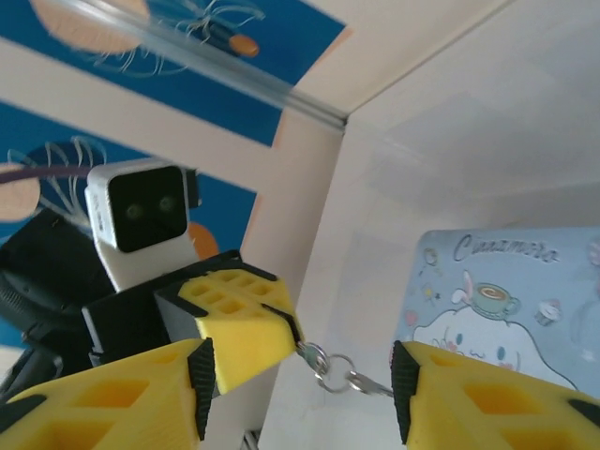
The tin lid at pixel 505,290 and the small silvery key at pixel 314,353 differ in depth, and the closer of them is the small silvery key.
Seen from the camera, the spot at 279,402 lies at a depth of 675mm.
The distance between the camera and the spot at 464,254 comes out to 281mm.
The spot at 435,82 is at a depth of 537mm.
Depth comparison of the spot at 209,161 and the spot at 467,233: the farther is the spot at 209,161.
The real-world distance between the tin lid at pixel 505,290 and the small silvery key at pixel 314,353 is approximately 156mm.
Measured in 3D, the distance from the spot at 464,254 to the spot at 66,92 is 753mm.
